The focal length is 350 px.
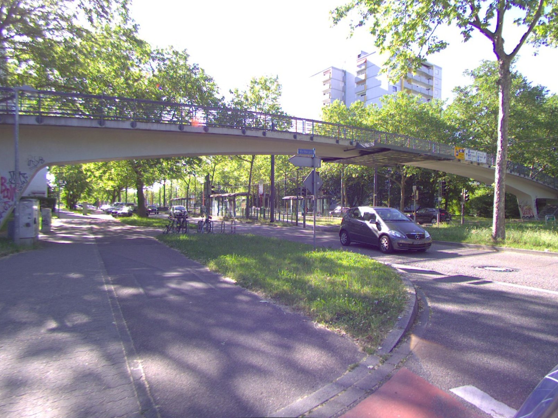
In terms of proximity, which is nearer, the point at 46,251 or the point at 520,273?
the point at 520,273

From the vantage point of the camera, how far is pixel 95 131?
1527 cm

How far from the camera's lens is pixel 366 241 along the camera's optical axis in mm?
13028

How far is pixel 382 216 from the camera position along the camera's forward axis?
1239cm

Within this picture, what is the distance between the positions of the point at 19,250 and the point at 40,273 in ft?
11.7

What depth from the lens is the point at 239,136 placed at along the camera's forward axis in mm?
18951

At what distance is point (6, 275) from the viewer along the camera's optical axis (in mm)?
6692

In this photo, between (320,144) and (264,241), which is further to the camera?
(320,144)

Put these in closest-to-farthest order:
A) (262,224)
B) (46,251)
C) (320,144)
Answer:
(46,251) < (320,144) < (262,224)

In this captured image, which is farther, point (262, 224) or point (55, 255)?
point (262, 224)

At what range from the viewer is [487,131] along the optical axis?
49.1 meters

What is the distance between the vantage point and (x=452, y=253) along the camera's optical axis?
11522mm

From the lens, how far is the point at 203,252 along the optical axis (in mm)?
9895

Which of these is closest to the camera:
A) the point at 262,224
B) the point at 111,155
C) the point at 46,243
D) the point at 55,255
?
the point at 55,255

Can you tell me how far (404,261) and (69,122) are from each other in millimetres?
13312

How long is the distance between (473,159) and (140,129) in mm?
28259

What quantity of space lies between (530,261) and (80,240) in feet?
47.6

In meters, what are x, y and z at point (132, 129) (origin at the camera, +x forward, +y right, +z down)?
(15.66, -6.63, -3.49)

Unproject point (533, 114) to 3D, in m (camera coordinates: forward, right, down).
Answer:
(43.79, 32.32, -11.53)

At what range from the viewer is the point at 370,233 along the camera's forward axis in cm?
1270

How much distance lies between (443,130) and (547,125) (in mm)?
14923

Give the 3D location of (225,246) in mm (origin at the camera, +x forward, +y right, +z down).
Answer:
(11341, -1733, 1166)

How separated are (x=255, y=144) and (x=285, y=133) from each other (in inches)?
70.9
